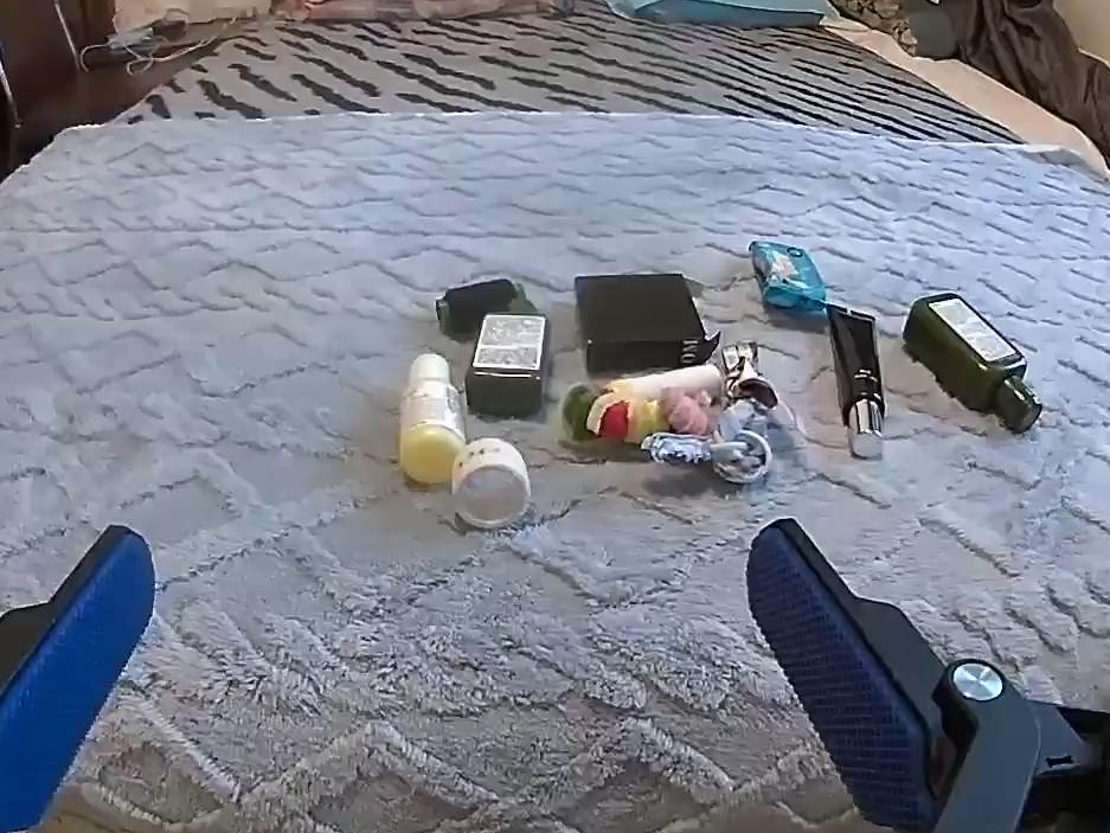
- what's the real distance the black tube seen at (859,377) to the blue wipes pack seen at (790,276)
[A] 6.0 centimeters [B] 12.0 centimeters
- [B]
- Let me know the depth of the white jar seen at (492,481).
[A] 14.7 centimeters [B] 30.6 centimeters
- [B]
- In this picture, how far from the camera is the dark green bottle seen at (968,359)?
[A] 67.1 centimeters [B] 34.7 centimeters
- [B]
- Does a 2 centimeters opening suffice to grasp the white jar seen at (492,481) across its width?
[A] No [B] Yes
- [A]
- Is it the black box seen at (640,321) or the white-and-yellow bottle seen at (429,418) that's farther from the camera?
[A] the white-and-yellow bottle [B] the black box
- [B]
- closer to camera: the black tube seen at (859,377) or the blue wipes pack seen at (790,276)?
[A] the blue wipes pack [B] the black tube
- [B]
